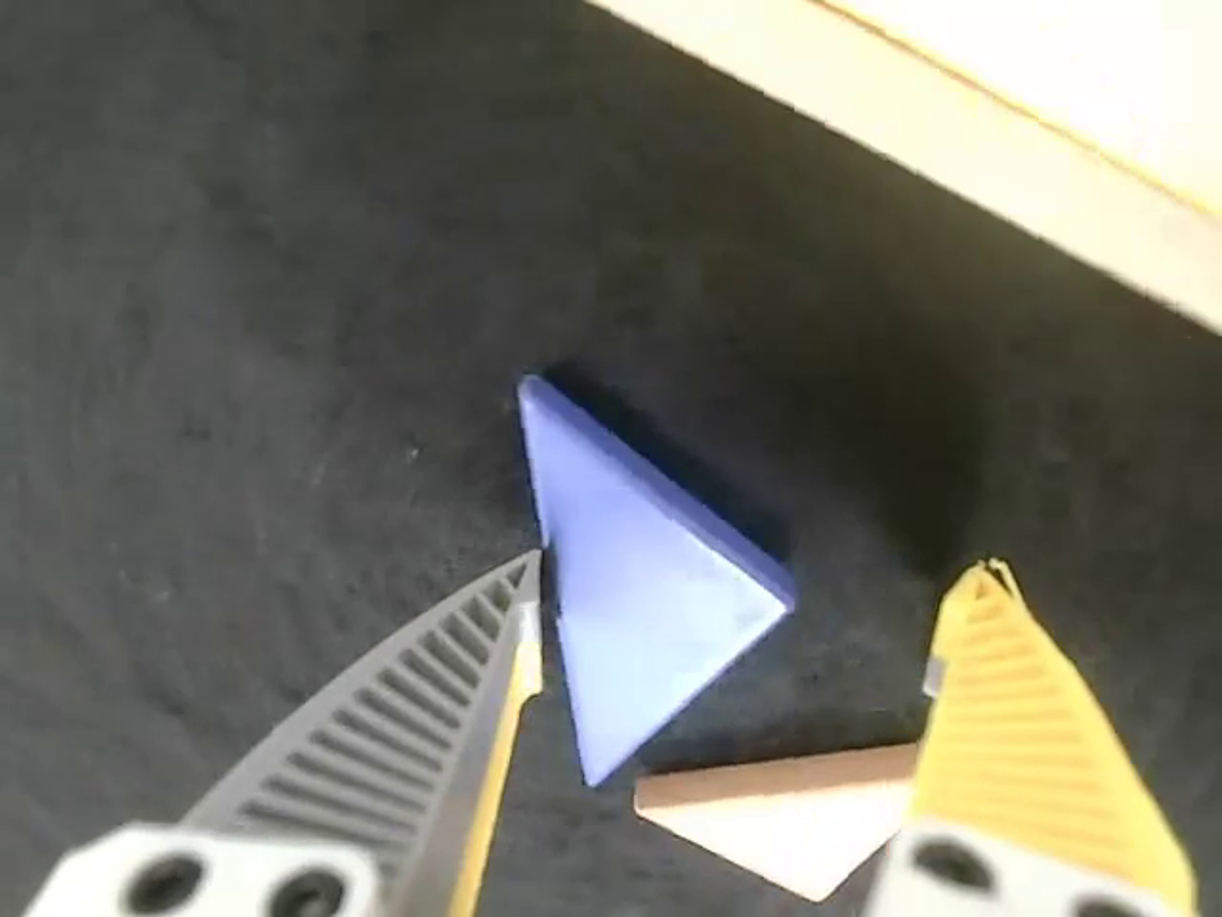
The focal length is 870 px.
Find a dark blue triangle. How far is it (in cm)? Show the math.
Pixel: (663, 593)
Endpoints: (556, 581), (754, 547)
Span in pixels = √((754 - 556)² + (581 - 547)²) = 201 px
Real span ≈ 2.8 cm
Depth = focal length · real span / span in pixels = 870 · 2.8 / 201 = 12.1 cm
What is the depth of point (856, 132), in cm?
10.0
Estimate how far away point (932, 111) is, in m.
0.098
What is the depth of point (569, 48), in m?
0.102
